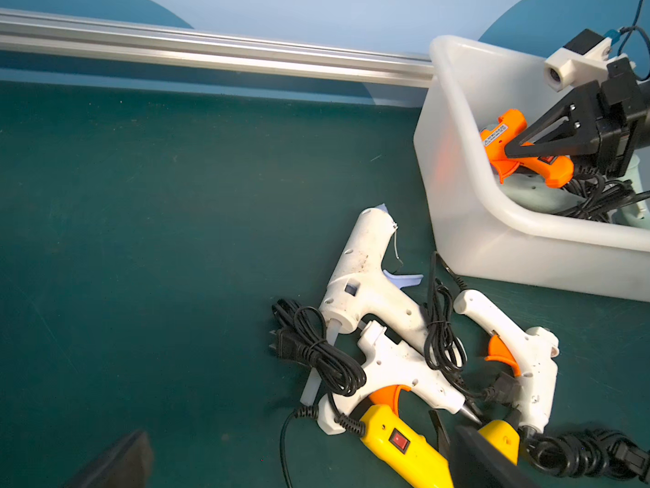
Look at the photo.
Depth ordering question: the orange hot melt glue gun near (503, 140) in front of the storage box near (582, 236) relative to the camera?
No.
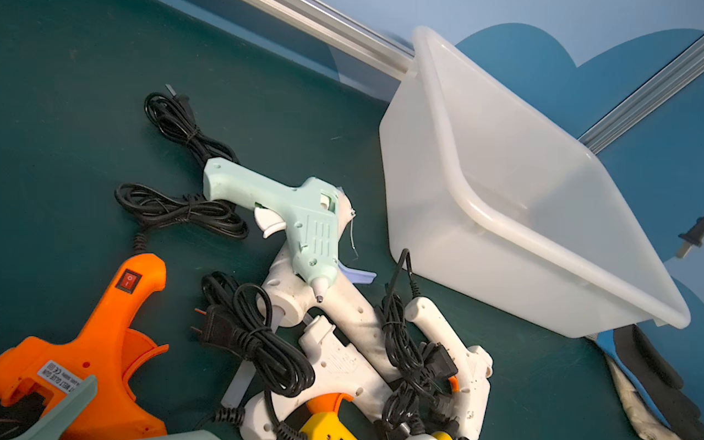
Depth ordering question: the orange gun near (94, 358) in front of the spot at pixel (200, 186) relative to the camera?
Yes.
